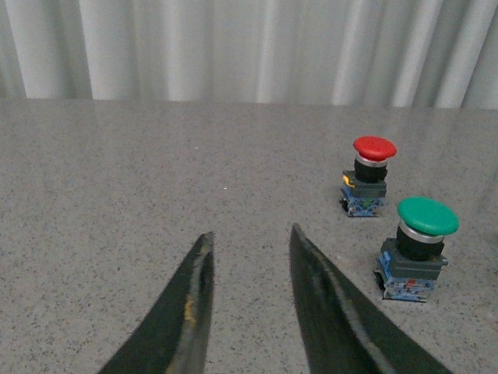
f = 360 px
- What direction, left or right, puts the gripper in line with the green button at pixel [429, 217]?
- Confirmed: right.
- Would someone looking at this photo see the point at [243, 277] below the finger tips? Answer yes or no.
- Yes.
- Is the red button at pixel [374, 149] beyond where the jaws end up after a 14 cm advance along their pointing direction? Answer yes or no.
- yes
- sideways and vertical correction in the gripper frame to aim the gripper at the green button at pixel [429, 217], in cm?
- You'd move 13.9 cm right and 8.5 cm down.
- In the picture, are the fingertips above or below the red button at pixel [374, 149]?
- In the picture, the fingertips are below the red button at pixel [374, 149].
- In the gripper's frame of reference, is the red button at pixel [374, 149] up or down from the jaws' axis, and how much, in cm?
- You'd move 8.3 cm down.
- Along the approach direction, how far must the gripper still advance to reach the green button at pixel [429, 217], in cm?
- Close to 11.3 cm.
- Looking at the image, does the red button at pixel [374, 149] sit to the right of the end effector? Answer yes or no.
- yes
